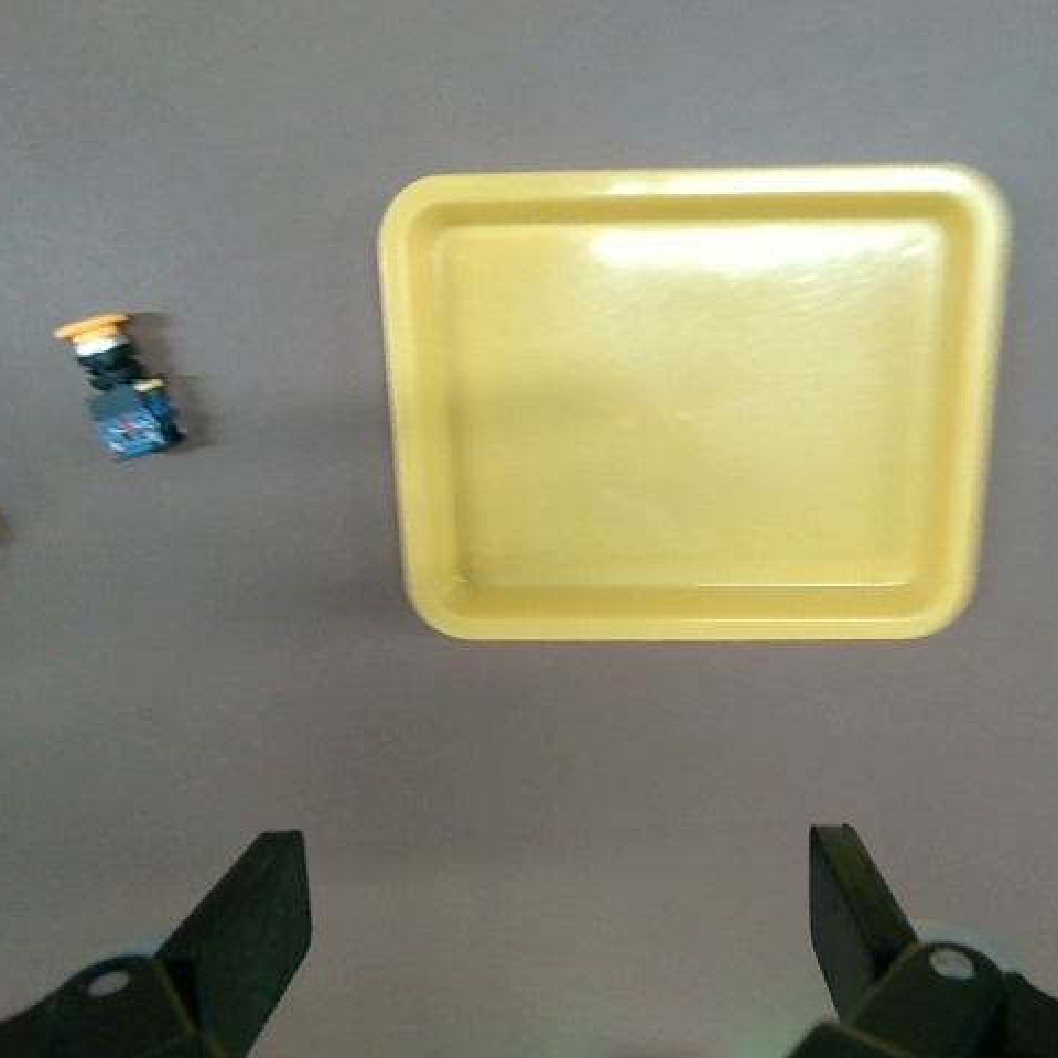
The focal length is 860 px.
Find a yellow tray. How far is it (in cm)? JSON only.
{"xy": [688, 404], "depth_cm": 49.8}
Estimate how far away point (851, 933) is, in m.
0.12
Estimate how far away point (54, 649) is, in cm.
56.1
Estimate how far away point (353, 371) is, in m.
0.50
